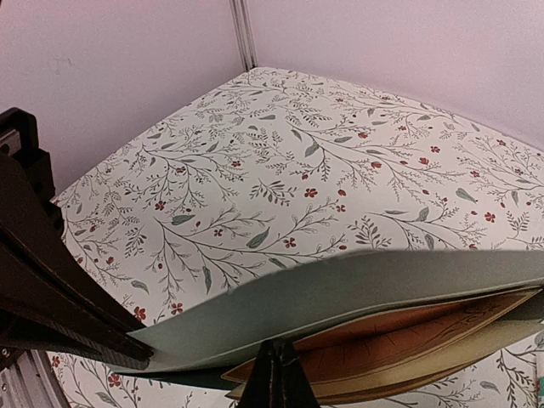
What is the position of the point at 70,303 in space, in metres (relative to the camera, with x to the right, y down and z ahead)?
(-0.056, 0.028, 0.063)

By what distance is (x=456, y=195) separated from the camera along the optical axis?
32.3 centimetres

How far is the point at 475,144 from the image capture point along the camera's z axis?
387 millimetres

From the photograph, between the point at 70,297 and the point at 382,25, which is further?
the point at 382,25

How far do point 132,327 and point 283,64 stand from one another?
72.9cm

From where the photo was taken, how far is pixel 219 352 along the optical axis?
81 mm

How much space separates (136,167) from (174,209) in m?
0.152

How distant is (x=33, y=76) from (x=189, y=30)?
365mm

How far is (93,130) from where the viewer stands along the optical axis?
1.668ft

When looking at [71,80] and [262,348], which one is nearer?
[262,348]

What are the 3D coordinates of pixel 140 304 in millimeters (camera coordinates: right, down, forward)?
(-144, 112, 281)

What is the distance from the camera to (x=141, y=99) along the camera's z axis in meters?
0.570

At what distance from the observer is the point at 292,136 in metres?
0.456

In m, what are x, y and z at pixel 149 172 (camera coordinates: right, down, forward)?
(-0.203, -0.047, 0.446)

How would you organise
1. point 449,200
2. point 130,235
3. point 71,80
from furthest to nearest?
point 71,80
point 130,235
point 449,200

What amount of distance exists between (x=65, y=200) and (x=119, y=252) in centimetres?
21.9

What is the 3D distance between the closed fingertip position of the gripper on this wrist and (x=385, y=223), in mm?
255

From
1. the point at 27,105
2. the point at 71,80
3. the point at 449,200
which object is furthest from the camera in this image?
the point at 71,80

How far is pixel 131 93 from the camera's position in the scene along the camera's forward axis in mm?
544

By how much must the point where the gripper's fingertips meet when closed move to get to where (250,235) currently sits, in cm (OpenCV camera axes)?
(-2.7, -1.3, 23.6)

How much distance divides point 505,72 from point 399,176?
299 mm

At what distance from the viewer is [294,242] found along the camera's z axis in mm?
314

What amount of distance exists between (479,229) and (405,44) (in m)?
0.376

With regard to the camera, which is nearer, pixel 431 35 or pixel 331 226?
pixel 331 226

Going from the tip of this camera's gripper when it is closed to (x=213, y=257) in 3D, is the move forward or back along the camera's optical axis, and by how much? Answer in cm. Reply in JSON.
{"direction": "forward", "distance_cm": 22.2}

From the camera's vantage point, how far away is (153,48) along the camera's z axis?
0.536 meters

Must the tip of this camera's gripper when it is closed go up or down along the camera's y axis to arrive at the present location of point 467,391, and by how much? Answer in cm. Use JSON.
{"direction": "down", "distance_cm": 11.1}
